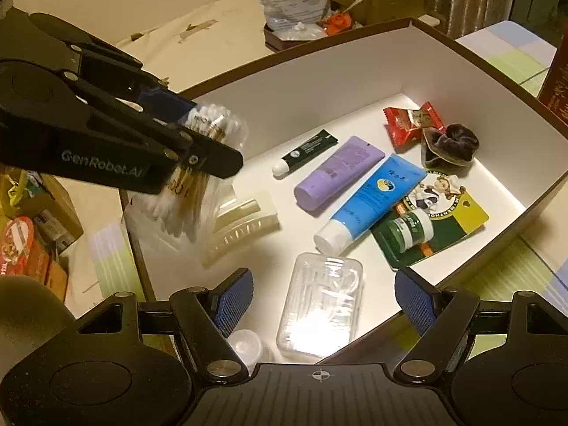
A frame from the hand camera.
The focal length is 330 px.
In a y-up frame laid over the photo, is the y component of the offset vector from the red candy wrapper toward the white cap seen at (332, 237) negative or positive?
negative
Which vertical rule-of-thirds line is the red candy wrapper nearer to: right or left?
right
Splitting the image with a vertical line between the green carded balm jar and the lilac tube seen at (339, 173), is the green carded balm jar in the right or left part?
right
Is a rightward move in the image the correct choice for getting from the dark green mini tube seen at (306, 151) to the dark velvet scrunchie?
yes
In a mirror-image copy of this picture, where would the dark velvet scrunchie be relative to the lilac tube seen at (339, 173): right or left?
left
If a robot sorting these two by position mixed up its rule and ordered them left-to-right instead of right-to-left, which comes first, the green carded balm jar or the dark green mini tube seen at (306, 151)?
the dark green mini tube
